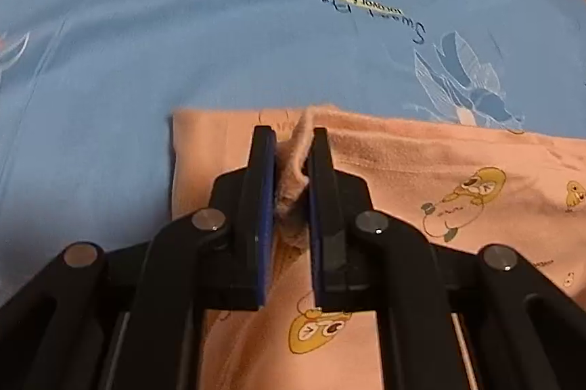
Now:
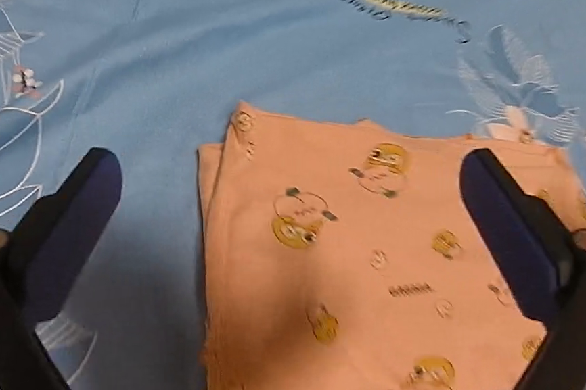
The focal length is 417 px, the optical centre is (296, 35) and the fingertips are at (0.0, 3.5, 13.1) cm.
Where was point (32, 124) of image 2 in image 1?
out of view
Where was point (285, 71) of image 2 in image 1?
[250, 49]
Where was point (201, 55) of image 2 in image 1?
[170, 24]
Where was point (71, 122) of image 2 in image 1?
[32, 79]
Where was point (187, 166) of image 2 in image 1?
[153, 134]
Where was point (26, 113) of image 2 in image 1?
out of view
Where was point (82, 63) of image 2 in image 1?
[47, 20]
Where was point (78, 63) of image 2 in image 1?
[42, 20]
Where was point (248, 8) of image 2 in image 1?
out of view
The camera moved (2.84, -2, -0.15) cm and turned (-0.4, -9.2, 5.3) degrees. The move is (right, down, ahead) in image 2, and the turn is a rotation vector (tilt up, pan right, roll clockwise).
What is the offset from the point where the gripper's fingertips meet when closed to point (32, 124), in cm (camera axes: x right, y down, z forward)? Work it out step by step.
Same point in image 1: out of view, so can't triangulate
Depth ≈ 23.8 cm
Right of the camera ≈ -18.0 cm
Down from the camera ≈ 6.1 cm
From the fingertips = (right, down, depth) − fingertips = (-18.0, 6.1, 23.8) − (0.0, 3.5, 13.1) = (-18.0, 2.6, 10.7) cm
Between the fingers? no
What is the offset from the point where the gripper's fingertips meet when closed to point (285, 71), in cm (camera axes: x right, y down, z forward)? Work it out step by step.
Same point in image 1: (250, 49)
Lens distortion: small
With the camera's turn undone = (250, 49) rotated by (0.4, 9.2, -5.3) degrees = (318, 47)
Disparity in x = 318 − 285 = 33 px
Pixels from centre = 318 − 296 = 22 px
Depth = (focal length × move right − pixels from centre × move ahead) ÷ disparity = (417 × 2.84 − 22 × (-0.15)) ÷ 33 = (1184.28 − (-3.3)) ÷ 33 = 1187.58 ÷ 33 = 36.0 cm
Right of the camera = (x − centre x) × depth ÷ focal length = (285 − 296) × 36.0 ÷ 417 = -0.9 cm
Down from the camera = (y − centre y) × depth ÷ focal length = (71 − 35) × 36.0 ÷ 417 = 3.1 cm
From the fingertips = (right, down, depth) − fingertips = (-0.9, 3.1, 36.0) − (0.0, 3.5, 13.1) = (-0.9, -0.4, 22.9) cm
Between the fingers? no
